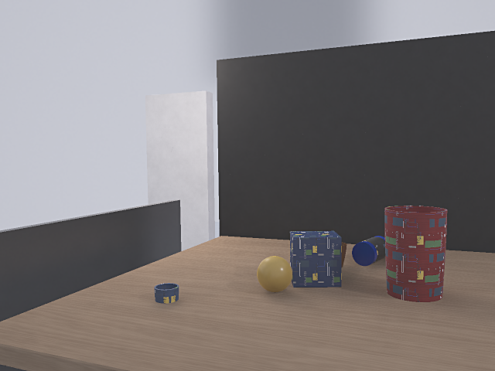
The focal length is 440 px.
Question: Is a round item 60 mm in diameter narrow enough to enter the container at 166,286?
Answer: No.

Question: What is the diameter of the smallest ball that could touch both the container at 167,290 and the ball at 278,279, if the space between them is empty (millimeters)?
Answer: 145

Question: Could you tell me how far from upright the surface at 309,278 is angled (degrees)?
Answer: 0

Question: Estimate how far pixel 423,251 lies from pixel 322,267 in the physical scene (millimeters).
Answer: 190

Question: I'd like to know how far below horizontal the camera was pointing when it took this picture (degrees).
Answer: 4

